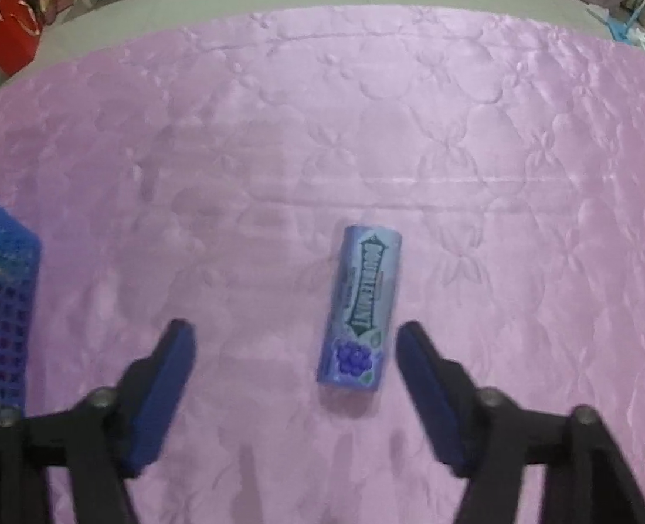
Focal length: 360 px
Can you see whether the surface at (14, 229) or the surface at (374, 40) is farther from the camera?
The surface at (374, 40)
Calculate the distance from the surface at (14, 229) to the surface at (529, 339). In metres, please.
Roughly 0.317 m
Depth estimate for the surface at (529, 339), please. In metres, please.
Roughly 0.166 m
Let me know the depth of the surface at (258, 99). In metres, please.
Roughly 0.221 m
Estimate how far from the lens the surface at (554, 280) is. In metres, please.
Roughly 0.173 m
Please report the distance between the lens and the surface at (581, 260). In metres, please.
Roughly 0.174 m
